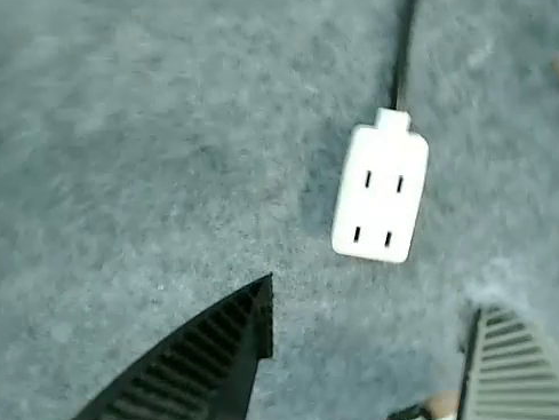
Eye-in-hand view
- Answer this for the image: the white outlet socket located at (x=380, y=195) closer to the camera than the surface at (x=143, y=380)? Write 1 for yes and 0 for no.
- 0
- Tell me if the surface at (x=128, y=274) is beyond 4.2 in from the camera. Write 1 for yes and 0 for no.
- 1
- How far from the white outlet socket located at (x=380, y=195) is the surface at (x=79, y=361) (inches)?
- 6.6 in
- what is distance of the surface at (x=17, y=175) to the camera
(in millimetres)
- 229 mm
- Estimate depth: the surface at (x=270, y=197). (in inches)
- 8.5 in
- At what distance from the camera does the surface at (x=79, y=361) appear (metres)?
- 0.252 m
